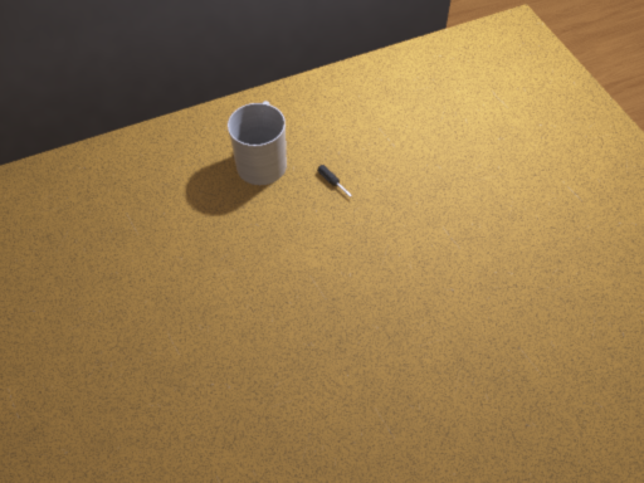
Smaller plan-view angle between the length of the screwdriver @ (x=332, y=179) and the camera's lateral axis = 50°
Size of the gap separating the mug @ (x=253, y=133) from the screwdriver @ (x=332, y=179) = 50 mm
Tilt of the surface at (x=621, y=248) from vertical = 90°
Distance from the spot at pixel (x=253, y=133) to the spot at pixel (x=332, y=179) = 148 mm
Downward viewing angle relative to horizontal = 57°
